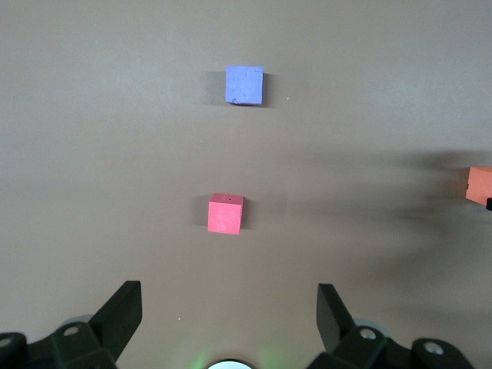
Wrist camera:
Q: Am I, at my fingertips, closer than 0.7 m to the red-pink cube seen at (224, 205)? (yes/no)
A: Yes
